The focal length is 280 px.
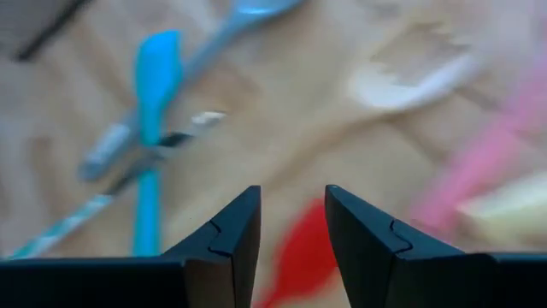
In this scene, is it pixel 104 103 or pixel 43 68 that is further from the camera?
pixel 43 68

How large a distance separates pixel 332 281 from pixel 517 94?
14.8cm

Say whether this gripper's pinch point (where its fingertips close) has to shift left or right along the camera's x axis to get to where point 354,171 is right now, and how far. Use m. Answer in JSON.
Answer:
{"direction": "right", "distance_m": 0.041}

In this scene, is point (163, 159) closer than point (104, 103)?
Yes

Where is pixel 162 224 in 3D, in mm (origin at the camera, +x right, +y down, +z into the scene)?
(-79, 52, 201)

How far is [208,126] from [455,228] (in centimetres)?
17.4

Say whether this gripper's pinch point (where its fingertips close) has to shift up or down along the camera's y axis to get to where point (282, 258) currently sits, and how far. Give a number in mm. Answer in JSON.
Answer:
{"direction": "down", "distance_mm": 47}

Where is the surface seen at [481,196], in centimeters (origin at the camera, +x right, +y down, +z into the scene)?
(11.0, 2.3, 14.4)

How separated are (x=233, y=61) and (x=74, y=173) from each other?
17.5 cm

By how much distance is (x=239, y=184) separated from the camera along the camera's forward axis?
191 millimetres

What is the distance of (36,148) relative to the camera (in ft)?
0.90

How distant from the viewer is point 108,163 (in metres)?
0.23

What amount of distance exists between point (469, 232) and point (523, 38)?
119mm

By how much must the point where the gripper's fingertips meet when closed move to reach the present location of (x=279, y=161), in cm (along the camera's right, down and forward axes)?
(-0.6, -1.3, 7.7)

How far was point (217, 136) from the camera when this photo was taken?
0.21 metres

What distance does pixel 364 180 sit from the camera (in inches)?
6.66

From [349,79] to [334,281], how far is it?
5.03 inches

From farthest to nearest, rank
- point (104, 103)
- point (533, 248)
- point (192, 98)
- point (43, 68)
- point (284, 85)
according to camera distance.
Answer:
point (43, 68)
point (104, 103)
point (192, 98)
point (284, 85)
point (533, 248)

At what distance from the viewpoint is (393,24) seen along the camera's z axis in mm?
190

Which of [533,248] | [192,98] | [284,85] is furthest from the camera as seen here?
[192,98]

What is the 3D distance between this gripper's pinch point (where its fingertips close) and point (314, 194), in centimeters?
7.0

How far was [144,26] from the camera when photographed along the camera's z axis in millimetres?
273

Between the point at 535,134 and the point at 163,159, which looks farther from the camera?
the point at 163,159

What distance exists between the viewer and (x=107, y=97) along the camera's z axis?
262 mm

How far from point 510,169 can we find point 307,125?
0.378 feet

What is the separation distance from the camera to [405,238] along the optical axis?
66 millimetres

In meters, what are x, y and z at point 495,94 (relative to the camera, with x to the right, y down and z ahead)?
(0.129, -0.033, 0.159)
